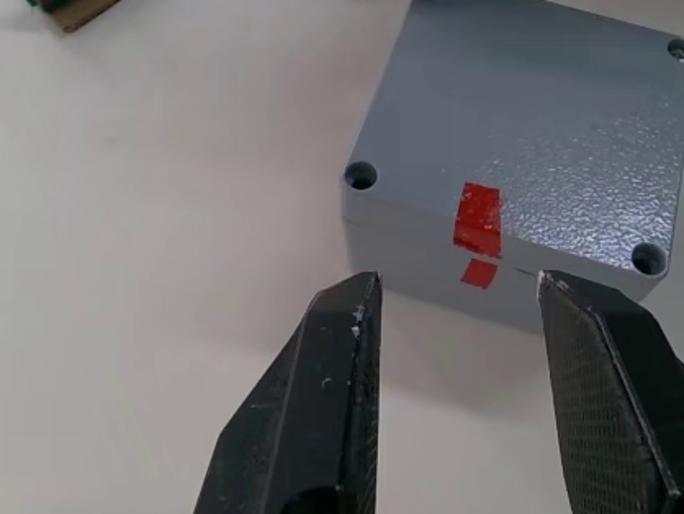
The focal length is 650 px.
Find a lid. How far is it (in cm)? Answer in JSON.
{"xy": [539, 112], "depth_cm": 16.1}
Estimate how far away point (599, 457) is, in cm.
7.2
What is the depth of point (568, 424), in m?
0.09
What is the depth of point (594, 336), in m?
0.07
